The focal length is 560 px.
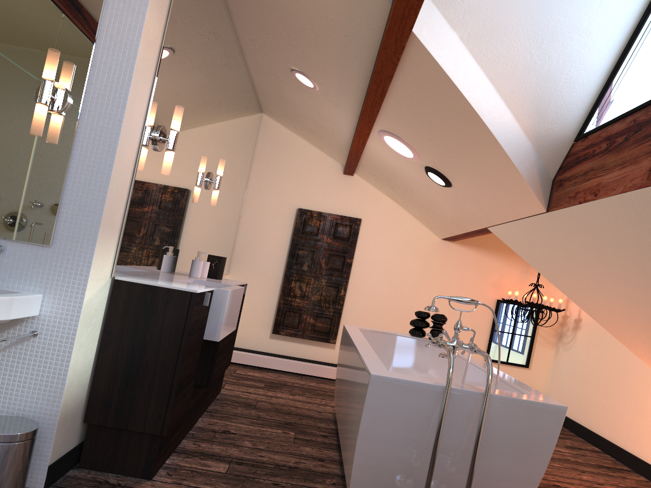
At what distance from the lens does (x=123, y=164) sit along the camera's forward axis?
7.57 feet

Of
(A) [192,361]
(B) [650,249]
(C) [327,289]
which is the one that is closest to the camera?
(B) [650,249]

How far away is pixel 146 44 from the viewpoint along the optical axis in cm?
231

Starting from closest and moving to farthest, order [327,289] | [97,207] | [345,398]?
[97,207], [345,398], [327,289]

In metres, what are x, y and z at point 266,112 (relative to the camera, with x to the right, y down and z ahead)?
(-0.59, -1.53, 5.61)

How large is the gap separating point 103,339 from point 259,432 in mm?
1328

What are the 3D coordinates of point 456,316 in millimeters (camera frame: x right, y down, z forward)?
(1330, 509, 5708)

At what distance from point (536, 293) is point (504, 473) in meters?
3.71

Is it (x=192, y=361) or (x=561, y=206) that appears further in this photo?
(x=561, y=206)

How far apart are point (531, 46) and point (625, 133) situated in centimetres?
58

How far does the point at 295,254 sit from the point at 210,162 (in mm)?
1940

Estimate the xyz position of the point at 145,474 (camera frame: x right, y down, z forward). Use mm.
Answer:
(-791, 916, 2482)

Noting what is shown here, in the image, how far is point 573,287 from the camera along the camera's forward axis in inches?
129

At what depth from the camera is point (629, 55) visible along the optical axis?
8.53 ft

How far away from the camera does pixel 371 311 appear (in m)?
5.69

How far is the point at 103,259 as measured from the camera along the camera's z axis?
90.8 inches

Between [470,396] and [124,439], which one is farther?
[124,439]

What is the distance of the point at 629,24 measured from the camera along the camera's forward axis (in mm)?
2551

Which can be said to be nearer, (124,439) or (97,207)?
(97,207)

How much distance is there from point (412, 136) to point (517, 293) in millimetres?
2329

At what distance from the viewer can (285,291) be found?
221 inches

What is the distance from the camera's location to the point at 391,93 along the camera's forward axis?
3.15 metres

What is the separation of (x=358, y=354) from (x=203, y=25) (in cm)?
194
